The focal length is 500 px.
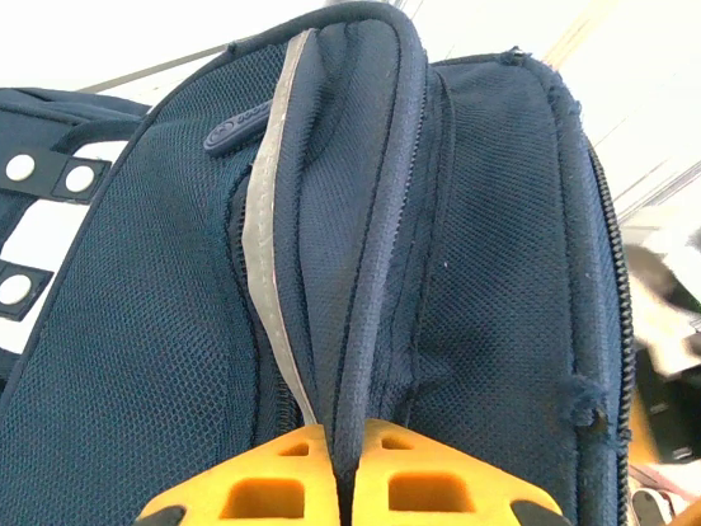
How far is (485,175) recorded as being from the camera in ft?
0.357

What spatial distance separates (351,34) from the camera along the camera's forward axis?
4.37 inches

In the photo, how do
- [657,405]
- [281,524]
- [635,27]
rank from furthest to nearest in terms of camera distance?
1. [635,27]
2. [657,405]
3. [281,524]

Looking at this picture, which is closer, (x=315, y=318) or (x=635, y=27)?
(x=315, y=318)

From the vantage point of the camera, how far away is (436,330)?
103 millimetres

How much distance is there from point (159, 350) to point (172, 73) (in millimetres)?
481

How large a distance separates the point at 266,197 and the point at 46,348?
7.6 cm

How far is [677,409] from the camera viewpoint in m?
0.239

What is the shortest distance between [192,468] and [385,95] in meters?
0.087

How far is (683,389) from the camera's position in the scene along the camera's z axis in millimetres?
235

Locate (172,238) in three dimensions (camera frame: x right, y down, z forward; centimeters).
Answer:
(-4.6, -0.6, 12.7)

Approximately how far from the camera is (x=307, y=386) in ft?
0.306

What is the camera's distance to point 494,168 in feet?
0.356

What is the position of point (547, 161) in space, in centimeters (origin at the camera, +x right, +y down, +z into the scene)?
(4.1, -2.1, 10.3)

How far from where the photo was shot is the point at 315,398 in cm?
9.0

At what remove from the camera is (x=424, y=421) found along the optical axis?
9.8 cm

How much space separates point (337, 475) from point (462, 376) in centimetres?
3.6

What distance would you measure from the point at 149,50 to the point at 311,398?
519 millimetres

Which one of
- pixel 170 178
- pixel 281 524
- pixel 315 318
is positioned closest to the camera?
pixel 281 524

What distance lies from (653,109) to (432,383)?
65.9cm

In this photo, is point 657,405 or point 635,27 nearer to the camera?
point 657,405

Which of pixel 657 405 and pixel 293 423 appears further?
pixel 657 405

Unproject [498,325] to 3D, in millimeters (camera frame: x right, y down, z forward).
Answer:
(29, 12, 97)
